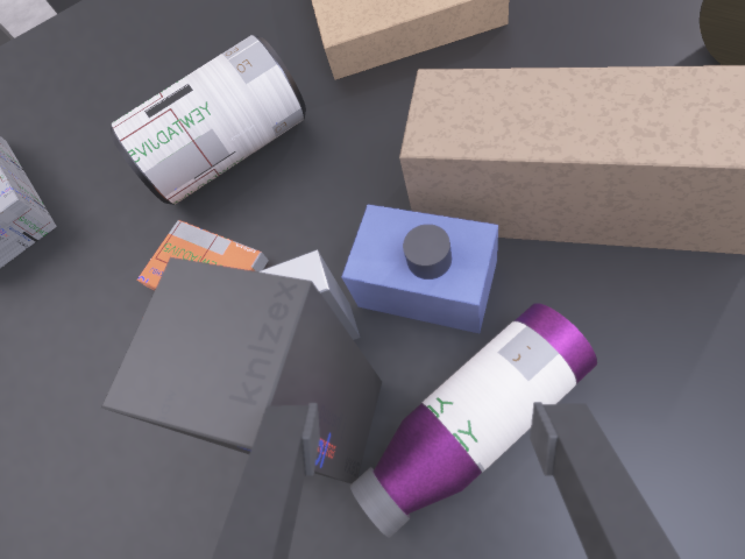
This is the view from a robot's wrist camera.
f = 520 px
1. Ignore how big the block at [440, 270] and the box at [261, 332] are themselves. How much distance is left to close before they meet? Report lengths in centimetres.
about 4.1cm
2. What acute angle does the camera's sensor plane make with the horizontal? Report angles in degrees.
about 28 deg
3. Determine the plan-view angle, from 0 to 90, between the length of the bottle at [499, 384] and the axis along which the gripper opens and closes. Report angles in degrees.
about 39 deg
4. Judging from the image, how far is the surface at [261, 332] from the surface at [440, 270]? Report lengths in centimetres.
about 12.2cm
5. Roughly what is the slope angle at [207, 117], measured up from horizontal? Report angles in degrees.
about 44 deg
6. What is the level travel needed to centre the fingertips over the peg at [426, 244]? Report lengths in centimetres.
about 10.1cm
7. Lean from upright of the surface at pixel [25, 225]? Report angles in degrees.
about 0 deg
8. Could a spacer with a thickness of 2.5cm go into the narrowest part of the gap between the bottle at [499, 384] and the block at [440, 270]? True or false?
false
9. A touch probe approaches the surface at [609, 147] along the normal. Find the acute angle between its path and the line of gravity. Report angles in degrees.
about 0 deg
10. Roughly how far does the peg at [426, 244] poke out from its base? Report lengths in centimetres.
about 1.7cm
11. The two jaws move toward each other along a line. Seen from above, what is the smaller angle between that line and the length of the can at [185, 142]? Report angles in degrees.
about 34 deg
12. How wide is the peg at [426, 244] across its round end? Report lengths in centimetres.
about 2.4cm
